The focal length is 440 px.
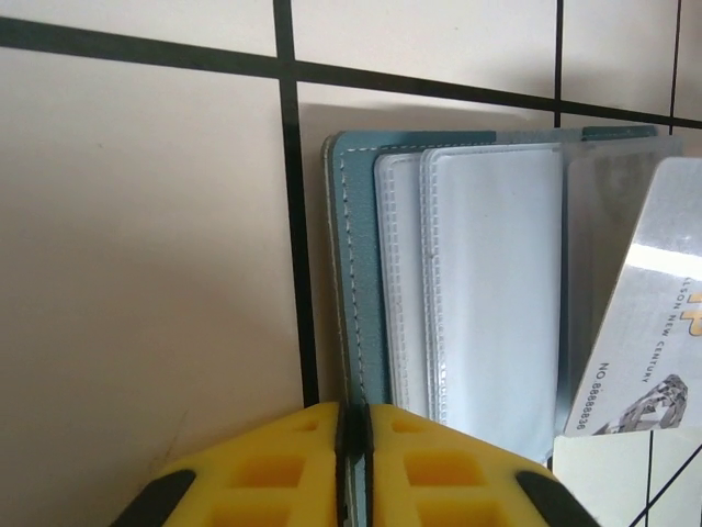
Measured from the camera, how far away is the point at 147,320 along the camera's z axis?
2.90 inches

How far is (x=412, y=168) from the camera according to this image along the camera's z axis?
0.276ft

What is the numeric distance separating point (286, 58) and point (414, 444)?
7.4 centimetres

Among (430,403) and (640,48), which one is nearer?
(430,403)

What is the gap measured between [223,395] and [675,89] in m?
0.23

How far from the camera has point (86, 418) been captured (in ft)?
0.23

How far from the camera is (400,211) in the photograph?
85mm

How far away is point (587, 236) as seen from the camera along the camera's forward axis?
4.63 inches

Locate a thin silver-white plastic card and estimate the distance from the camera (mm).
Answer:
(634,329), 115 mm

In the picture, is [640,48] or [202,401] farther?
[640,48]

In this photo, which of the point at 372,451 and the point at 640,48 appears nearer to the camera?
the point at 372,451

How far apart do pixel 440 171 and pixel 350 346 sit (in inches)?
1.55

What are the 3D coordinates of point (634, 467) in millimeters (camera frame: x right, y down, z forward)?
(144, 101, 216)

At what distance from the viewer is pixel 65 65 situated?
2.49 inches

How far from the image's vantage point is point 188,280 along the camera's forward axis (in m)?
0.08

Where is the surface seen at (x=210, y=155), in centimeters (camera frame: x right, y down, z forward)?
(-2.5, -2.0, 7.7)

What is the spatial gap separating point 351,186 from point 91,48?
0.05 m

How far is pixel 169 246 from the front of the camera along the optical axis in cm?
7.5
